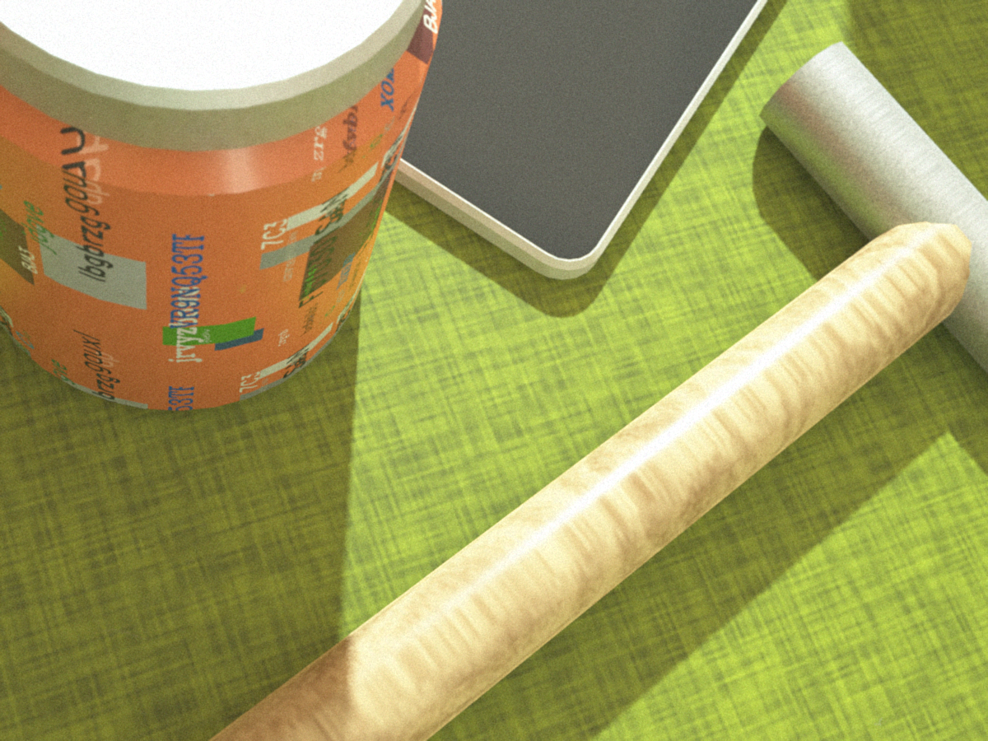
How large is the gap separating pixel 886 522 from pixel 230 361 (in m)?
0.155

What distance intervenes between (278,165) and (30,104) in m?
0.036

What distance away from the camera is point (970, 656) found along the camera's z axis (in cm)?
31.3

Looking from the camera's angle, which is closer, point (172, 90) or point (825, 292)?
point (172, 90)

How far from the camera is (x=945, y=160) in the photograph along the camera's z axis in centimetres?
33.3

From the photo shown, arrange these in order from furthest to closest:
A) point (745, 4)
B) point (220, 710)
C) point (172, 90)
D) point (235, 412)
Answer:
point (745, 4) → point (235, 412) → point (220, 710) → point (172, 90)

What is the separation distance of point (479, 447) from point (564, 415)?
0.021m

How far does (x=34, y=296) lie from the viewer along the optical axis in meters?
0.252

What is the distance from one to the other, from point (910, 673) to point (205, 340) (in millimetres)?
170

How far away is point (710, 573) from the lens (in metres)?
0.307

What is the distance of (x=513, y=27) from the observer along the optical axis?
341 mm

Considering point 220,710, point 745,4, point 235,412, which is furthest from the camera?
point 745,4

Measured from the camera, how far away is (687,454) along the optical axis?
28.8 centimetres

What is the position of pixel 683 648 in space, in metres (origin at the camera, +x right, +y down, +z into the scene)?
(0.041, 0.059, 0.299)

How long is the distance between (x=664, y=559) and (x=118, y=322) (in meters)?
0.129

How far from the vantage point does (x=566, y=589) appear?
0.896 ft

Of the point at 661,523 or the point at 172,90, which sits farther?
the point at 661,523

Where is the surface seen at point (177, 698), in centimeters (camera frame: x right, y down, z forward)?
(-6.2, 6.4, 27.2)

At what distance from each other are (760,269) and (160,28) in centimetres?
18.6

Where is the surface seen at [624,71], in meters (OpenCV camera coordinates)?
(0.032, -0.074, 0.343)

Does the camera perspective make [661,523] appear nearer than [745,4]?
Yes

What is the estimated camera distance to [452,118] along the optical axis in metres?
0.327

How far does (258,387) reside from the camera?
0.289 m
